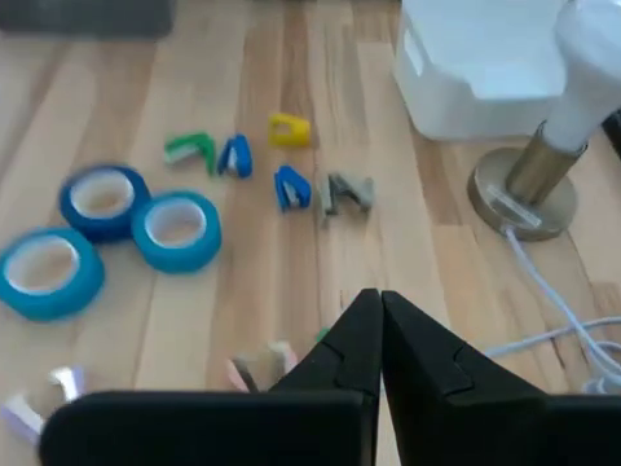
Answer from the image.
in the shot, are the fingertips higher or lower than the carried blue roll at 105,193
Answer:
The fingertips are lower in the shot.
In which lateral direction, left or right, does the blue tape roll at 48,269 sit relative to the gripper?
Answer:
For the blue tape roll at 48,269, it's left.
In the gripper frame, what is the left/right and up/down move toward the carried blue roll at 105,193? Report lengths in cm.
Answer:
To line the gripper up with the carried blue roll at 105,193 in its own frame, it should move 19.1 cm left and 2.7 cm down.
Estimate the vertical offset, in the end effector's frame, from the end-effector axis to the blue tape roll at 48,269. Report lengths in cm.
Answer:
The up/down offset of the blue tape roll at 48,269 from the tool axis, in the end effector's frame, is 6.6 cm down.
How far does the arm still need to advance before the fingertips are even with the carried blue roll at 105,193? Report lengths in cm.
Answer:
The carried blue roll at 105,193 is 21.5 cm ahead.
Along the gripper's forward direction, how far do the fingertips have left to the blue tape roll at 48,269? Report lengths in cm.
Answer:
Looks like 16.1 cm.
